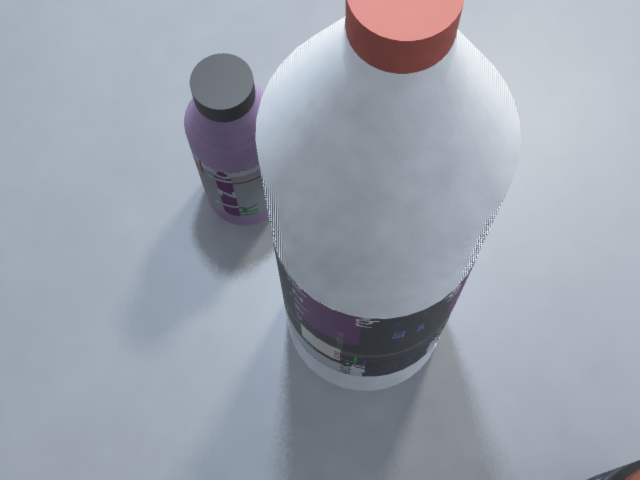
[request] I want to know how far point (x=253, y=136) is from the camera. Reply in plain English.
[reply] That's 17.8 inches.
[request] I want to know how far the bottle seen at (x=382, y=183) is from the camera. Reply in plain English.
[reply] That's 10.6 inches.
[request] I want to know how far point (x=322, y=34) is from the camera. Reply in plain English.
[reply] That's 11.0 inches.
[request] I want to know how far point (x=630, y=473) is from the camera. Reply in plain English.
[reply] That's 16.0 inches.
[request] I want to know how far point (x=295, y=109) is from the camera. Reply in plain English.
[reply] That's 10.9 inches.
